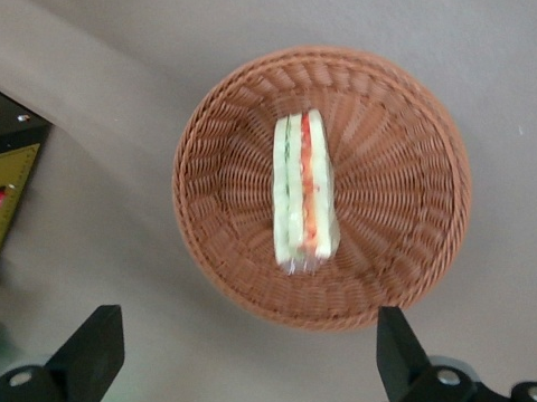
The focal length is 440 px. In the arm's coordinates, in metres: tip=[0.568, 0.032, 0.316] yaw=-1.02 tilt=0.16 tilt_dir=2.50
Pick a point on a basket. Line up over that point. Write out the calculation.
Basket: at (403, 184)
Spot straight below the gripper: (309, 173)
Gap right in the image ~ 0.092 m
Gap up in the image ~ -0.025 m
Image right, in the arm's axes = (cos(yaw), sin(yaw)) = (cos(-1.02), sin(-1.02)) = (0.523, -0.852)
Image up, in the arm's axes = (-sin(yaw), cos(yaw)) = (0.852, 0.523)
Move = gap right * image right + gap up * image up = 0.092 * (0.523, -0.852) + (-0.025) * (0.852, 0.523) = (0.027, -0.091) m
New position = tip + move = (0.568, 0.032) + (0.027, -0.091) = (0.595, -0.059) m
Distance to move = sqrt(0.027**2 + (-0.091)**2) = 0.095 m
Lined up before the move (within 0.02 m)? 0.095 >= 0.02, so no
